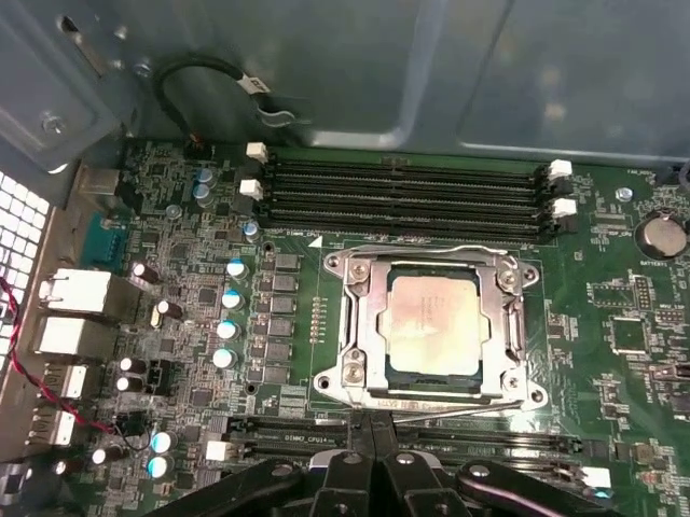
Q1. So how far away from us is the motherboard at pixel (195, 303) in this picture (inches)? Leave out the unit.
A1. 7.9

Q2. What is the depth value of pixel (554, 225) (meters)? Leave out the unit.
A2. 0.197

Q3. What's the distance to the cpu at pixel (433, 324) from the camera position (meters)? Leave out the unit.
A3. 0.189

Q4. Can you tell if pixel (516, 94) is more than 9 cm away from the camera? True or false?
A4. True.

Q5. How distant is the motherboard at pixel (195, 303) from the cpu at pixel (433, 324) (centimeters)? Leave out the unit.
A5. 11.0

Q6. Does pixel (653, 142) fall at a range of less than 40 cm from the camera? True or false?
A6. True.

